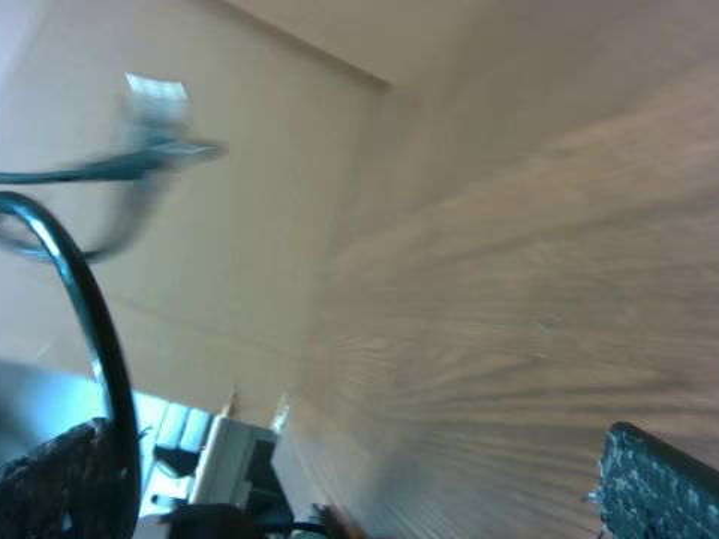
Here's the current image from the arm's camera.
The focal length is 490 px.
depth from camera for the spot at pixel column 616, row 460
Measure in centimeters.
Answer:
Approx. 8.9 cm
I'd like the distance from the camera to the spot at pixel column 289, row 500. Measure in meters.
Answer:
Approx. 0.709 m
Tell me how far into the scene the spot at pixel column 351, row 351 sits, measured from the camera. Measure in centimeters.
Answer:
Approx. 67.1 cm
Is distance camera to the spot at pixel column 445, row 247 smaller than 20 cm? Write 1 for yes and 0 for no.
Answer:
0
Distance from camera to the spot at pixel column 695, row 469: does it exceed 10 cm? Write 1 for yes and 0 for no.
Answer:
0
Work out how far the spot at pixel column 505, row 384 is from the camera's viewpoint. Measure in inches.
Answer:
Approx. 12.8 in
